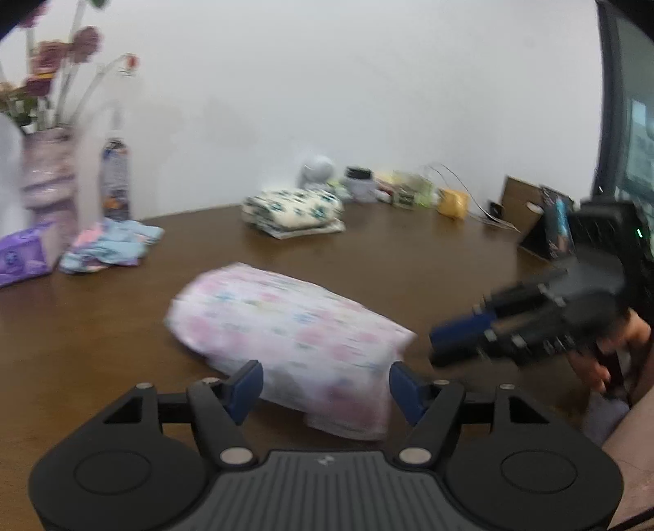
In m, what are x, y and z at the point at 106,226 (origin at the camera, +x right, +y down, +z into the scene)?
(-0.407, -0.128, 0.444)

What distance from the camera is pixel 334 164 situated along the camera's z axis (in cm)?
86.5

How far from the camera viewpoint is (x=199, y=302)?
0.24 meters

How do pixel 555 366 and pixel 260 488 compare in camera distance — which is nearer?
pixel 260 488

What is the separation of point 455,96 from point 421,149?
0.34 meters

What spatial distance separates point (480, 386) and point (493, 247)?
0.50 m

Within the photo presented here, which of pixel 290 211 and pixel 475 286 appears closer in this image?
pixel 475 286

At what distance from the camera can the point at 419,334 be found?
1.017ft

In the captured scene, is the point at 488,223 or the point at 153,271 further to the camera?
the point at 488,223

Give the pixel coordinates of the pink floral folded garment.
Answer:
(286, 331)

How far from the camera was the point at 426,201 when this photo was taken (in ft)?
3.08

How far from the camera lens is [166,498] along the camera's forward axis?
0.04 m

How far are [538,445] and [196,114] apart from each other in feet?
2.56

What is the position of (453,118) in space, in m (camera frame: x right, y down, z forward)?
(0.533, -0.750, 1.049)

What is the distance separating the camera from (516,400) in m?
0.08

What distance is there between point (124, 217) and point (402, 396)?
0.65 metres

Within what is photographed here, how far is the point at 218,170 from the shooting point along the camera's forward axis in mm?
676

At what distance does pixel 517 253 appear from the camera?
63.2cm
